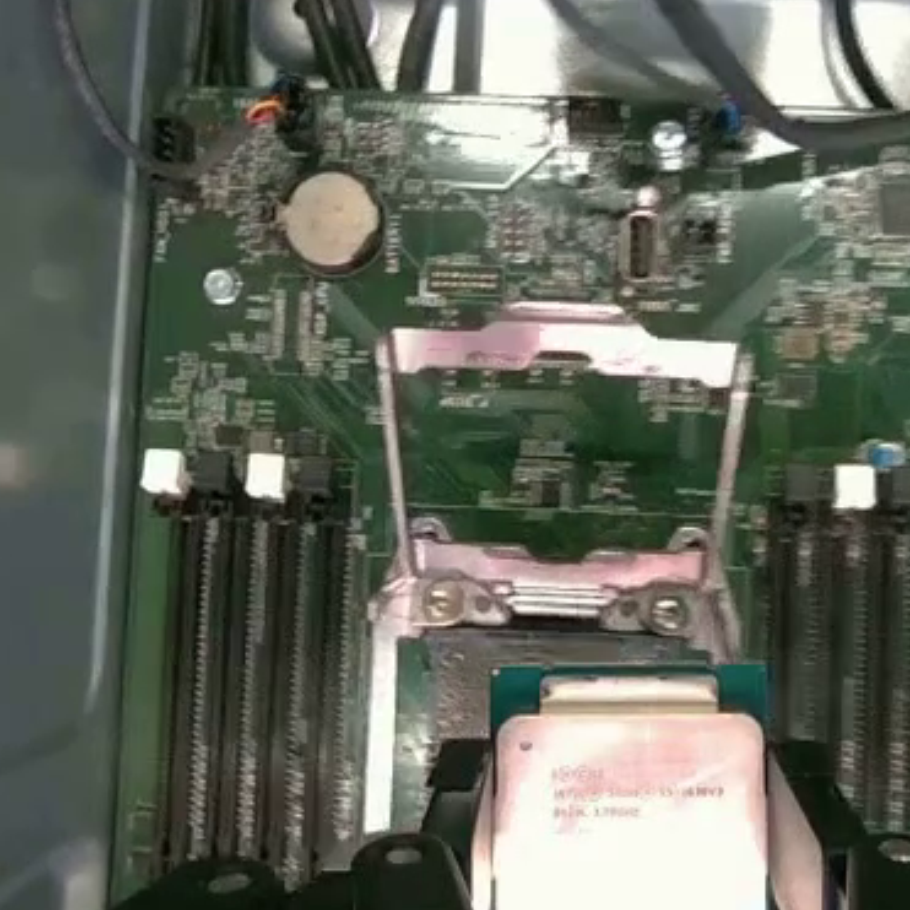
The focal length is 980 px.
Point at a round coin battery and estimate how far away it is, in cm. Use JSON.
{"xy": [329, 219], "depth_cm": 20.4}
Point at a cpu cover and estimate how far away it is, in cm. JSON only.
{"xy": [560, 349], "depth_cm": 20.6}
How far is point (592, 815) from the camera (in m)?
0.153
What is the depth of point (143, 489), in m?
0.203
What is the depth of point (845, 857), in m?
0.109
